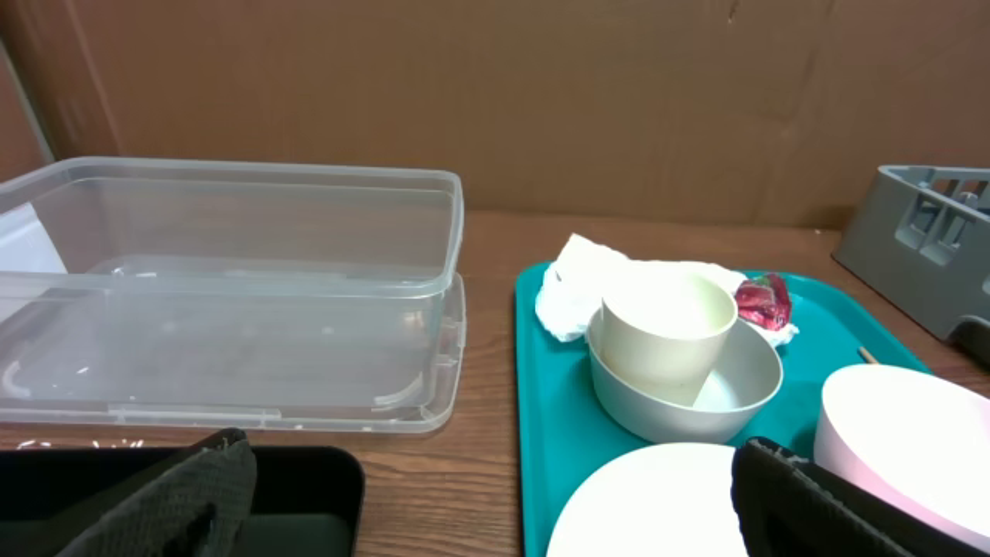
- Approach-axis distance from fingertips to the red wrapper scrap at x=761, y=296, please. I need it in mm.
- The red wrapper scrap at x=761, y=296 is 286mm ahead.
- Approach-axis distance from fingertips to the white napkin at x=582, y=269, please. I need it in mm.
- The white napkin at x=582, y=269 is 330mm ahead.
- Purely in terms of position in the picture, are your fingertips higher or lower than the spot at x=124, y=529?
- The fingertips are higher in the picture.
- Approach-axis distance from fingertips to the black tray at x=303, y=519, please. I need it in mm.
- The black tray at x=303, y=519 is 101mm ahead.
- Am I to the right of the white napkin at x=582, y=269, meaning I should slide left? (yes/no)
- no
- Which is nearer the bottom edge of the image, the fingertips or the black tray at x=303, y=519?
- The black tray at x=303, y=519 is nearer the bottom of the image than the fingertips.
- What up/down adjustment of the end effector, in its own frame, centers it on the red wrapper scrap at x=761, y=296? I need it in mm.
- You'd move 117mm down.
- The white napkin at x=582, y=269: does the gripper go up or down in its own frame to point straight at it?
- Move down.
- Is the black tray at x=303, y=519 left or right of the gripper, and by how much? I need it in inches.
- Around 3.8in left.
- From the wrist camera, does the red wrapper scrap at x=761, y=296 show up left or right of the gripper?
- My answer: right.
